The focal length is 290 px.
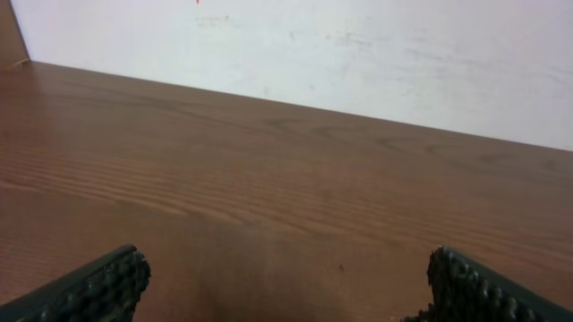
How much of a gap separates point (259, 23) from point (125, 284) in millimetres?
528

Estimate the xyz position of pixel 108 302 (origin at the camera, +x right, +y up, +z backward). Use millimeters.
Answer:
(-50, -39, -80)

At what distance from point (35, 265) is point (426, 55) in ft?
2.044

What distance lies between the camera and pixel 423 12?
0.501 m

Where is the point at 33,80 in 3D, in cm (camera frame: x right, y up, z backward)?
(-45.8, 14.5, -51.6)

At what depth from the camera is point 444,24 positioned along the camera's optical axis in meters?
0.508

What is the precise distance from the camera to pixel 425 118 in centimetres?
60.5

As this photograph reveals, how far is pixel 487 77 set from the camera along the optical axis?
550 millimetres

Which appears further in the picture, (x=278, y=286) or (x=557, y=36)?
(x=557, y=36)

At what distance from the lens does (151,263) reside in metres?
0.259

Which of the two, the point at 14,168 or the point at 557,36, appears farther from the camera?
the point at 557,36

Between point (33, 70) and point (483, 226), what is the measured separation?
809 mm

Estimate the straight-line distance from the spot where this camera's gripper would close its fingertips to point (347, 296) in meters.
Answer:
0.196

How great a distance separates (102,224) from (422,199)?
1.262 ft

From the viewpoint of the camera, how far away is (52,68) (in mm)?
573

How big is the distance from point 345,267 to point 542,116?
58.3cm

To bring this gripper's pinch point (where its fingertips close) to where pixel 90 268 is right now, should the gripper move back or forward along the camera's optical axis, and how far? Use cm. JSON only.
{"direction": "back", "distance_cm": 2.2}

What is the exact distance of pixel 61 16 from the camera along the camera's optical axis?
0.542 metres

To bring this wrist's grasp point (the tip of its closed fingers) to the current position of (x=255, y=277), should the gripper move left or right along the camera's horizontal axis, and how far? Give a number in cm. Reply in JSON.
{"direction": "left", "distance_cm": 2.9}

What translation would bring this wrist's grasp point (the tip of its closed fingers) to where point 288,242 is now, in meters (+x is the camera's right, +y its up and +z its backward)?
(0.001, -0.051, -0.207)

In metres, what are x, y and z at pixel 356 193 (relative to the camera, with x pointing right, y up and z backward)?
(0.091, -0.043, -0.390)

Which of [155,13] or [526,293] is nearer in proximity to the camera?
[526,293]

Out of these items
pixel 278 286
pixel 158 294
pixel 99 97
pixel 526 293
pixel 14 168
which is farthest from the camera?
pixel 99 97

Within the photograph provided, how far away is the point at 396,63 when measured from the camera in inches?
21.64

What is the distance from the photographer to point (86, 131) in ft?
1.348

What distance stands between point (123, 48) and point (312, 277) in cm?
56.5

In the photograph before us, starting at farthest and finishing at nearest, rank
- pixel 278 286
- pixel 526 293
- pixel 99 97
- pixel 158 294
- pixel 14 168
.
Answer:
1. pixel 99 97
2. pixel 14 168
3. pixel 278 286
4. pixel 158 294
5. pixel 526 293
